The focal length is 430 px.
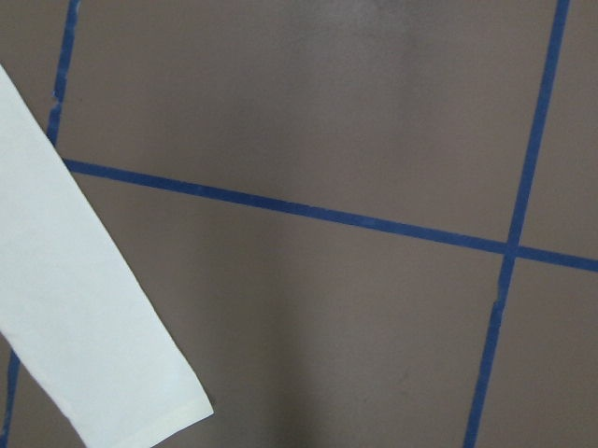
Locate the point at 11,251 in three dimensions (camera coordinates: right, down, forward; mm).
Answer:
(-253, 25, 378)

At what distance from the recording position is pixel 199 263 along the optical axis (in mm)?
371

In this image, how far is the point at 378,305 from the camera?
0.366 metres

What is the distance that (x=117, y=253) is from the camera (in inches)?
14.69

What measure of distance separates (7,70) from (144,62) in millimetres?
122

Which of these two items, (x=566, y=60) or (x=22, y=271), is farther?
(x=22, y=271)

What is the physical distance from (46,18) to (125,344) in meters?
0.289

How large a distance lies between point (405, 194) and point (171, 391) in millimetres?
264

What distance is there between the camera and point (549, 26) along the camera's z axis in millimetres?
347

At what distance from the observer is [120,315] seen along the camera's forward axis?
37.6cm

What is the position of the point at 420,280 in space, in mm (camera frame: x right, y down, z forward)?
(101, 49, 363)

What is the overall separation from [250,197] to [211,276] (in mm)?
76

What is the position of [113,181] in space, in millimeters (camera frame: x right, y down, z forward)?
(-160, -35, 371)

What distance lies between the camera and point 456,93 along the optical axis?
353mm

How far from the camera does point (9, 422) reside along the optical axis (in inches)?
15.17

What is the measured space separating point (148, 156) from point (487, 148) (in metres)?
0.284

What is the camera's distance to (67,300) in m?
0.377

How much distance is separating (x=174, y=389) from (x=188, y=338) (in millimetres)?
47

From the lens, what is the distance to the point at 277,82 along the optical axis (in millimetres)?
360
